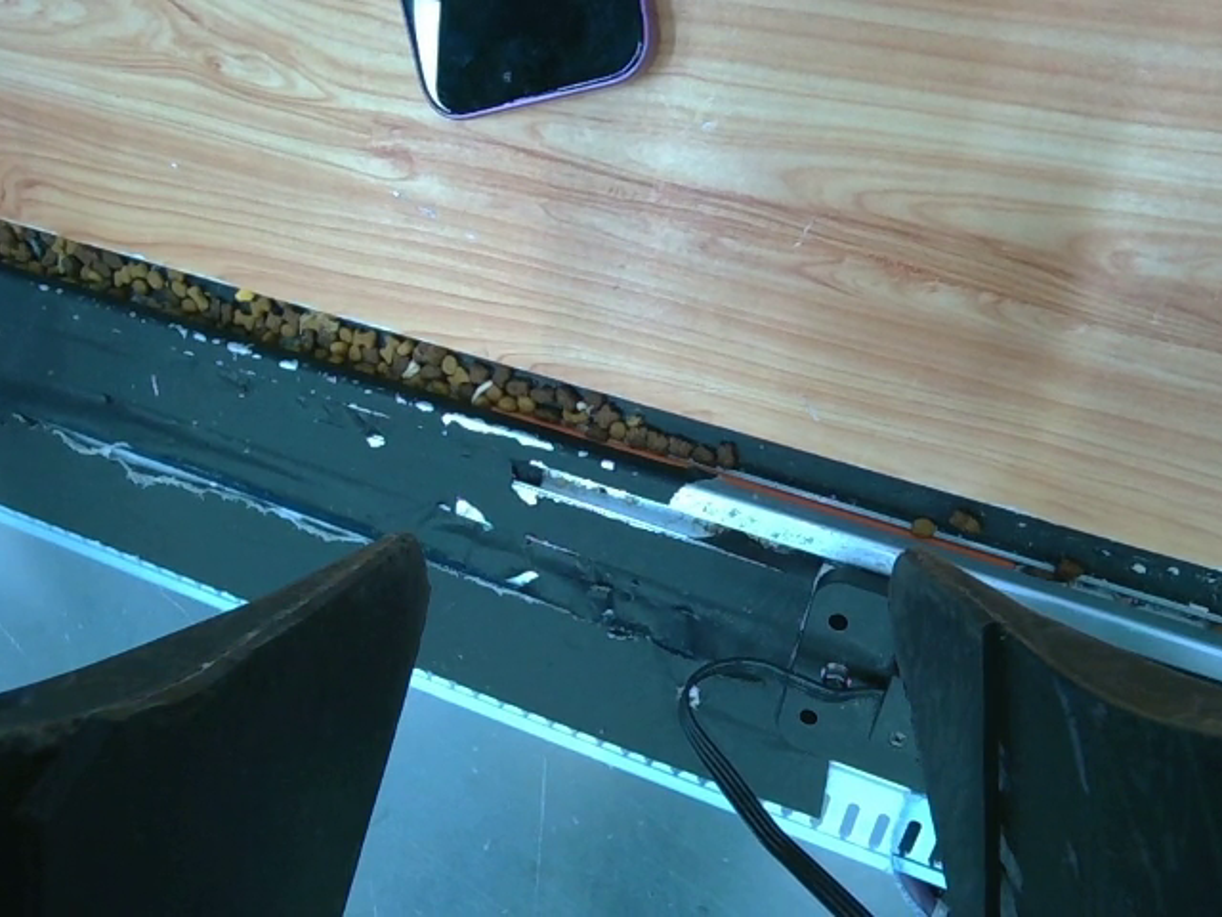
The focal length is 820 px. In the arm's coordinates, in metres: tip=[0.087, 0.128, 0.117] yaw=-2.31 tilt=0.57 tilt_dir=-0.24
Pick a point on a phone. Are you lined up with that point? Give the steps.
Phone: at (506, 52)
Going straight down, the gripper lands at: (776, 385)
Offset right in the image ~ -0.075 m
Offset up in the image ~ 0.091 m
Image right, in the arm's axes = (cos(yaw), sin(yaw)) = (cos(-2.31), sin(-2.31)) = (-0.674, -0.739)
Image up, in the arm's axes = (-sin(yaw), cos(yaw)) = (0.739, -0.674)
Move = offset right * image right + offset up * image up = -0.075 * (-0.674, -0.739) + 0.091 * (0.739, -0.674) = (0.118, -0.006) m
Goal = tip + move = (0.087, 0.128) + (0.118, -0.006) = (0.205, 0.122) m
Length of the move = sqrt(0.118**2 + (-0.006)**2) = 0.118 m
Lined up (within 0.02 m)? 0.118 >= 0.02, so no
